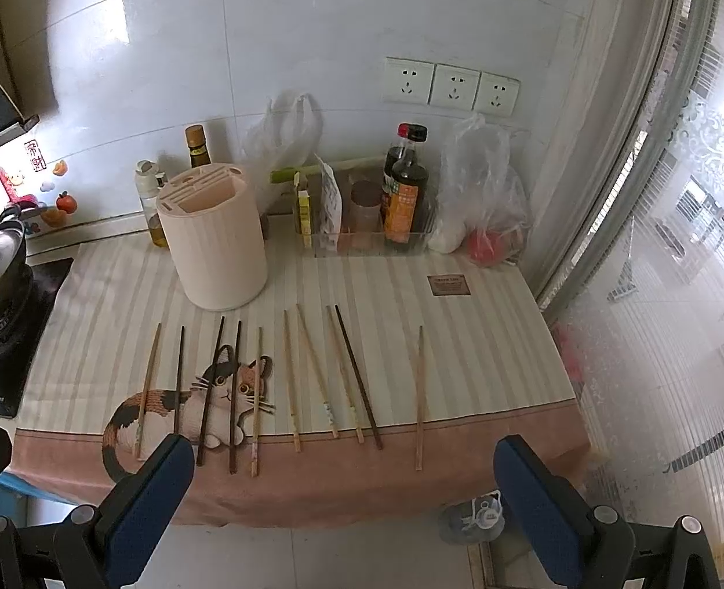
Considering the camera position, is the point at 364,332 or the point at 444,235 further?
the point at 444,235

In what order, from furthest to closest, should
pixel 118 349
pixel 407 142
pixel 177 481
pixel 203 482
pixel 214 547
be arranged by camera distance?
pixel 214 547, pixel 407 142, pixel 118 349, pixel 203 482, pixel 177 481

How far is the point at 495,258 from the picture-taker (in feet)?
2.104

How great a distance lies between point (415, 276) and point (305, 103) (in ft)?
1.207

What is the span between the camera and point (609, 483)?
519mm

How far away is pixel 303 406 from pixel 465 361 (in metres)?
0.255

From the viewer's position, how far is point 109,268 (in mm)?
605

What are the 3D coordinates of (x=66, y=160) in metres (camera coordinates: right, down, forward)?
(-0.595, -0.301, 0.513)

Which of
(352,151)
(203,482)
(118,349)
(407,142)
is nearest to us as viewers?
(203,482)

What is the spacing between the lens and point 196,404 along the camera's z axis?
44.9 cm

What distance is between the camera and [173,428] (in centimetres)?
42.0

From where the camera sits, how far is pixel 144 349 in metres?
0.496

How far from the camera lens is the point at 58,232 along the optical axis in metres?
0.623

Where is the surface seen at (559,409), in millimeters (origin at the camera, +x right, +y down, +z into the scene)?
(319, 174, 489)

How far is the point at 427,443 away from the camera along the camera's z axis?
44.4cm

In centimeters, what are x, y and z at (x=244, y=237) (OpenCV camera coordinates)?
(-16.5, -8.4, 48.5)

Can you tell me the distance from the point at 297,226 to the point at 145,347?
337 millimetres

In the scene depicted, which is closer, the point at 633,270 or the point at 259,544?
the point at 633,270

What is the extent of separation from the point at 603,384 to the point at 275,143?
780mm

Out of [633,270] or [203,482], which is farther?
[633,270]

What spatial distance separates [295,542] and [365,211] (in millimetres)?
1006

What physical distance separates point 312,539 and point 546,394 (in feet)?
2.910

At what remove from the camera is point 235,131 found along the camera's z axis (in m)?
0.582
